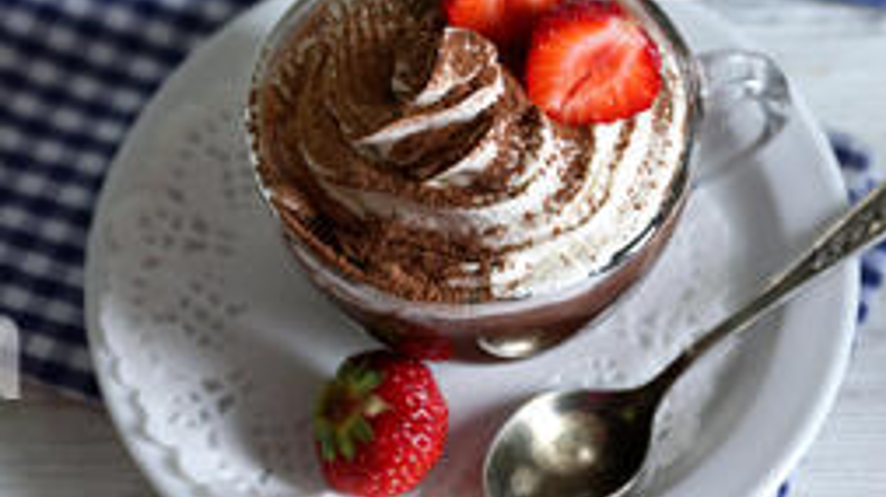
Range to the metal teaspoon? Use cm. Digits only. 61.7
